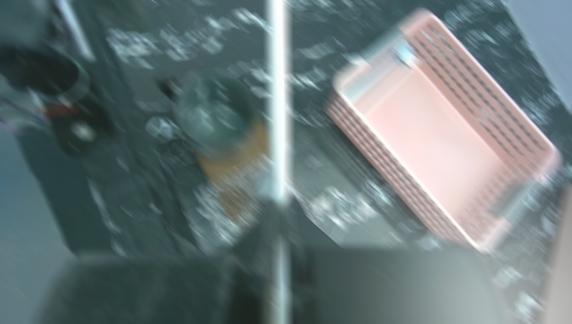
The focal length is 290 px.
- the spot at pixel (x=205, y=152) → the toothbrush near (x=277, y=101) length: 23.0 centimeters.
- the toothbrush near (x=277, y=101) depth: 12.5 centimeters.
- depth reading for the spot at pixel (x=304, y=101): 46.2 centimeters.
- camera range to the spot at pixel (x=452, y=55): 44.7 centimeters.
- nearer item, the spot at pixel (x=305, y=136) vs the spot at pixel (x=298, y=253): The spot at pixel (x=298, y=253).
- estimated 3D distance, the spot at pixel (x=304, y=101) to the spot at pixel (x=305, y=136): 5.7 centimeters.
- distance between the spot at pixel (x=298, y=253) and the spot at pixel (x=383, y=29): 53.6 centimeters.
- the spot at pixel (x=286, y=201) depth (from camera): 13.1 centimeters.
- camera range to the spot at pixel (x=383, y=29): 51.3 centimeters.
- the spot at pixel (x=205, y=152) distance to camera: 33.6 centimeters.
